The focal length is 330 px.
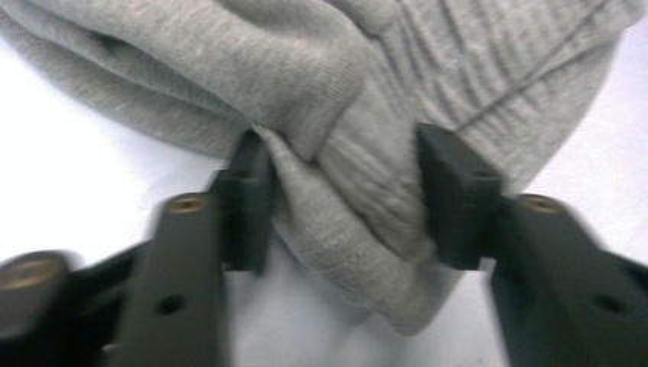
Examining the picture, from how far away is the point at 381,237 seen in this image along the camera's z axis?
9.1cm

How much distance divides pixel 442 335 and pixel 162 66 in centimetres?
11.4

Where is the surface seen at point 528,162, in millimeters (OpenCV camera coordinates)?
(66, -6, 106)

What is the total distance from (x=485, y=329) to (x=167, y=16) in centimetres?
12.7

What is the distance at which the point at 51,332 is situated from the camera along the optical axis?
0.189ft

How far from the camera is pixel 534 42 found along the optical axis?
0.10 meters

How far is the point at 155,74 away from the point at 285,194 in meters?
0.05

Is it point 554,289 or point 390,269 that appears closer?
point 554,289

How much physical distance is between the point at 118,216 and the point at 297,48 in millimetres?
72

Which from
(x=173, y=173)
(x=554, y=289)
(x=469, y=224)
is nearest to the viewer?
(x=554, y=289)

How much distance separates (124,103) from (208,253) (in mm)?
64

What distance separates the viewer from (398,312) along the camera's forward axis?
87 mm

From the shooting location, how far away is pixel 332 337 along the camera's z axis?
9.6cm

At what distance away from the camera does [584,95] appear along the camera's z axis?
11.5cm

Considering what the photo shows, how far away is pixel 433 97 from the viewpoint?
4.04 inches

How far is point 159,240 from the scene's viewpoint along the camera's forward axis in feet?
0.22

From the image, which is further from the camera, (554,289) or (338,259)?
(338,259)

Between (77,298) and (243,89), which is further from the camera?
(243,89)

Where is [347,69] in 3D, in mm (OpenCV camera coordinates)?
(6, -29, 85)

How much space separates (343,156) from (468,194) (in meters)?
0.03

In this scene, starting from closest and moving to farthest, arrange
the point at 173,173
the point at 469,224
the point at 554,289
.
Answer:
1. the point at 554,289
2. the point at 469,224
3. the point at 173,173

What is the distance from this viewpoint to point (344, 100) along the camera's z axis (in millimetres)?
87

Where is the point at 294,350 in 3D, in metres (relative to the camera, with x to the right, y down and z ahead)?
(-0.008, 0.048, 0.094)
